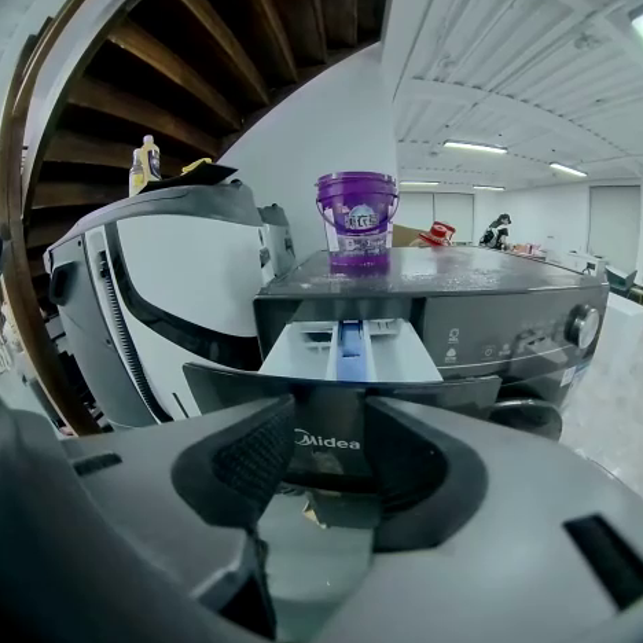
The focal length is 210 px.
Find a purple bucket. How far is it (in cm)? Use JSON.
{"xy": [356, 205], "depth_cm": 36.5}
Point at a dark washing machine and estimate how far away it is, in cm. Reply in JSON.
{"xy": [509, 327], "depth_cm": 21.5}
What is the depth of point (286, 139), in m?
1.383
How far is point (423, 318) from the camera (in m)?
0.224
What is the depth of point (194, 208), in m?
0.386
